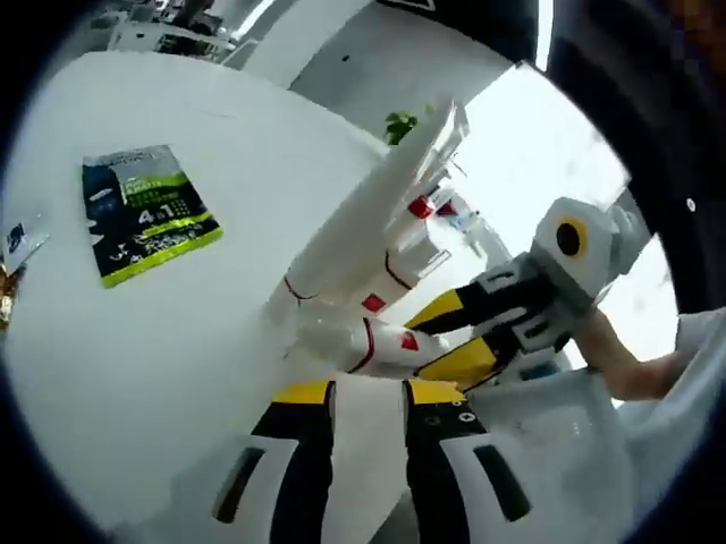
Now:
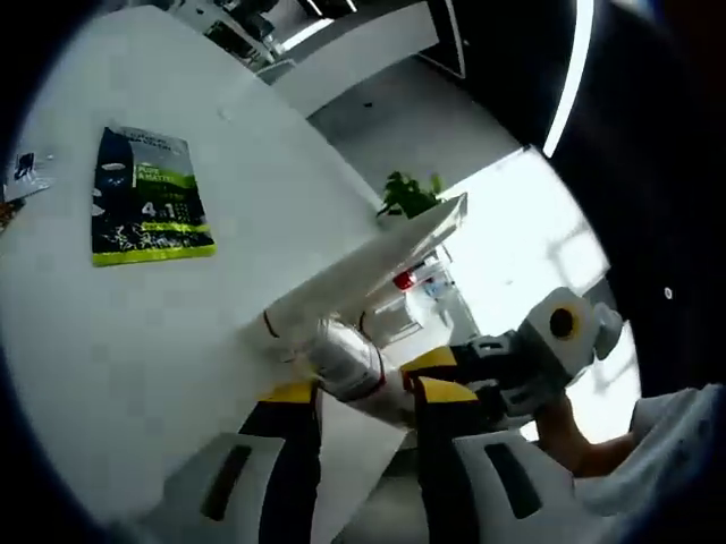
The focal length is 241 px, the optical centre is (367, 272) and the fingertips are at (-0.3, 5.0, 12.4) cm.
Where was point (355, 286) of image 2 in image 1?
[366, 226]
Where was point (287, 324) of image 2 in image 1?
[307, 284]
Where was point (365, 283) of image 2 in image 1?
[377, 221]
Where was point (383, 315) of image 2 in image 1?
[408, 250]
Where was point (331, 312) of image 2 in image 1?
[349, 259]
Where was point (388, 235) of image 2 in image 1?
[388, 160]
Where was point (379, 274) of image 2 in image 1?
[389, 209]
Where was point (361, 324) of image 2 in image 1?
[387, 265]
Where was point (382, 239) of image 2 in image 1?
[380, 169]
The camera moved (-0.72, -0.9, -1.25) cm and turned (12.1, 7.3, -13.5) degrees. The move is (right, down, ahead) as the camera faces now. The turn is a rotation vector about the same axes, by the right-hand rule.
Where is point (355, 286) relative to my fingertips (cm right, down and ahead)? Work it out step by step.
Same point in image 1: (366, 226)
Lens distortion: small
Corrected for the turn = (366, 226) rotated by (-12.1, -7.3, 13.5) degrees = (340, 274)
Disparity in x = 340 - 355 = -15 px
Pixels from centre = 340 - 367 = -27 px
Depth = (focal length * move right - pixels from centre * move ahead) / disparity = (241 * (-0.72) - (-27) * (-1.25)) / (-15) = (-173.52 - 33.75) / (-15) = -207.27 / (-15) = 13.8 cm
Right of the camera = (x - centre x) * depth / focal length = (355 - 367) * 13.8 / 241 = -0.7 cm
Down from the camera = (y - centre y) * depth / focal length = (286 - 272) * 13.8 / 241 = 0.8 cm
Offset = (right, down, depth) - fingertips = (-0.7, 0.8, 13.8) - (-0.3, 5.0, 12.4) = (-0.4, -4.2, 1.4) cm
Is that point where the fingertips would close? no
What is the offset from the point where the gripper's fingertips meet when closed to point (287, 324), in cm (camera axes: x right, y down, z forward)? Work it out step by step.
Same point in image 1: (307, 284)
Lens distortion: too large to triangulate
Depth: about 15.9 cm
Right of the camera: about -5.6 cm
Down from the camera: about 3.7 cm
Offset = (right, down, depth) - fingertips = (-5.6, 3.7, 15.9) - (-0.3, 5.0, 12.4) = (-5.3, -1.3, 3.5) cm
Is that point where the fingertips would close? no
